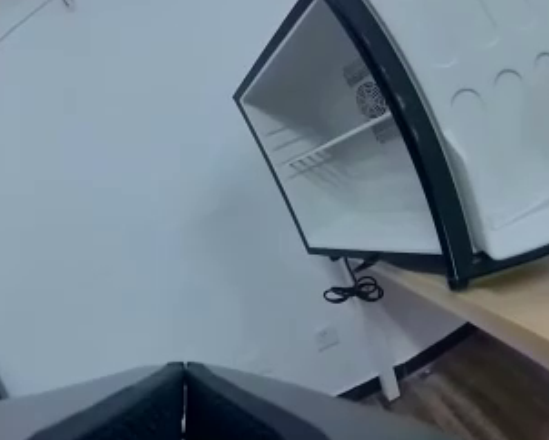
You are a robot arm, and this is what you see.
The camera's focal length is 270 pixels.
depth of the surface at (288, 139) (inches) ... 28
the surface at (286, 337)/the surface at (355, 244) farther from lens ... surface at (286, 337)
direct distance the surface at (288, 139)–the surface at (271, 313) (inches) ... 25
